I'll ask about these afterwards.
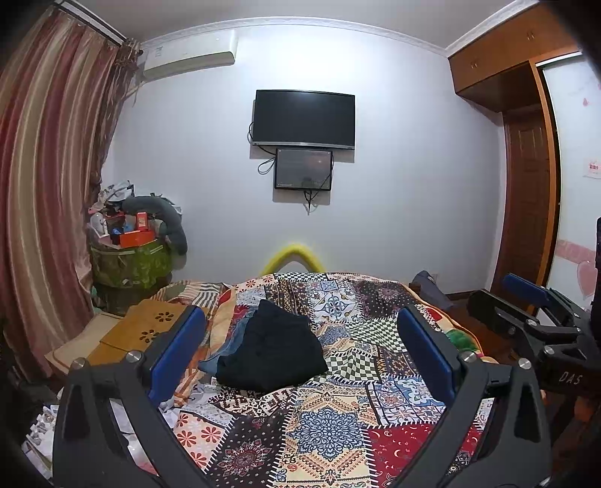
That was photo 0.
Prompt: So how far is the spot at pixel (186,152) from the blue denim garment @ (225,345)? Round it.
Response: about 1.5 m

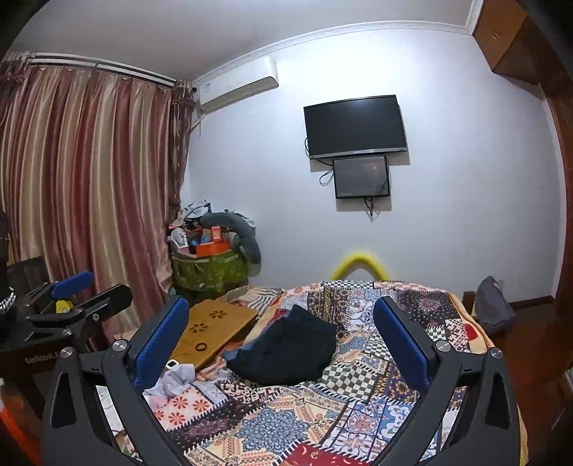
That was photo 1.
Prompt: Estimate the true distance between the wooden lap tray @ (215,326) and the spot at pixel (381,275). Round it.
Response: about 1.3 m

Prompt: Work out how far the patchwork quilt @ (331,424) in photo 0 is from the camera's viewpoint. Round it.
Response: about 0.3 m

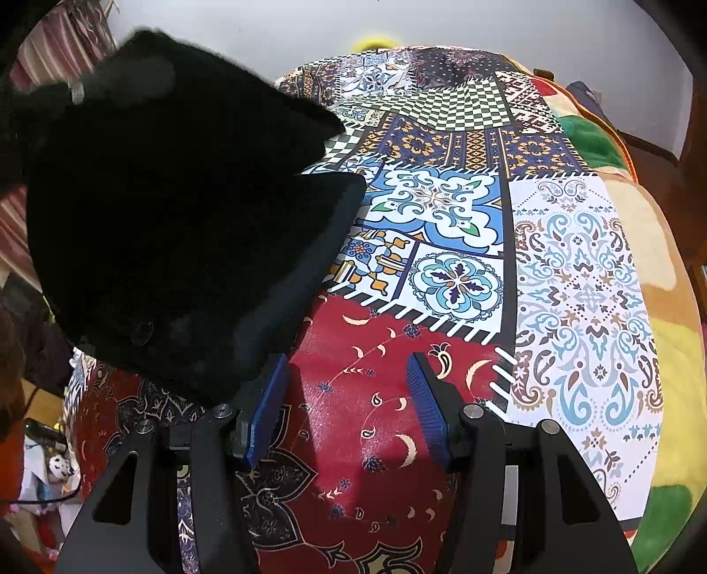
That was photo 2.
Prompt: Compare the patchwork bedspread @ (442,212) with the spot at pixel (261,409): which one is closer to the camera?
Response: the spot at pixel (261,409)

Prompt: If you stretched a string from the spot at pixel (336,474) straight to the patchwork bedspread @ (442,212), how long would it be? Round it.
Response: about 0.2 m

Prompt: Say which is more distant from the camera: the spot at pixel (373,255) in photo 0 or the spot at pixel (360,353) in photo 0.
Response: the spot at pixel (373,255) in photo 0

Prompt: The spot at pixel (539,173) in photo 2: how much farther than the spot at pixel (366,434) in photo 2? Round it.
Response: about 0.1 m

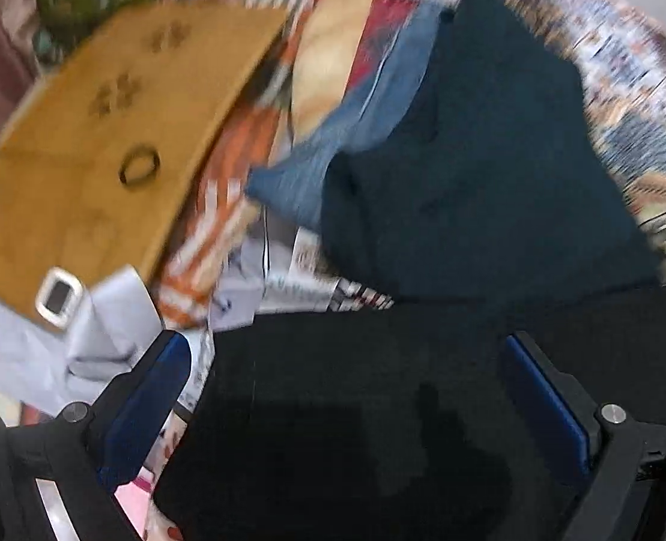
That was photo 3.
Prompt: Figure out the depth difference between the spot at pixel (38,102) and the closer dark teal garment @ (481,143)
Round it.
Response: about 0.1 m

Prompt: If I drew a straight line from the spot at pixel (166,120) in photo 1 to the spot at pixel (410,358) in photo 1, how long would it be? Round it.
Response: about 2.5 m

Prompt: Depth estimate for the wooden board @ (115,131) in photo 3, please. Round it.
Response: about 0.3 m

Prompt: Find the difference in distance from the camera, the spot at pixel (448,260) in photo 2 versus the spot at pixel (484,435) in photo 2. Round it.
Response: about 0.1 m

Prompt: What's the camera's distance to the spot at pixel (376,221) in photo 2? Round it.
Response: about 0.2 m

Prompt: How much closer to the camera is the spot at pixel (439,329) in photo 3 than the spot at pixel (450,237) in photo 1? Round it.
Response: 1.1 m

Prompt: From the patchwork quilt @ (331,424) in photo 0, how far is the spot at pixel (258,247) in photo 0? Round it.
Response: about 1.5 m

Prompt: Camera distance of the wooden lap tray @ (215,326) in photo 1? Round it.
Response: about 0.9 m

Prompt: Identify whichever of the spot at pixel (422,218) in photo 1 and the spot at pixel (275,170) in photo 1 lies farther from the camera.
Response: the spot at pixel (275,170) in photo 1

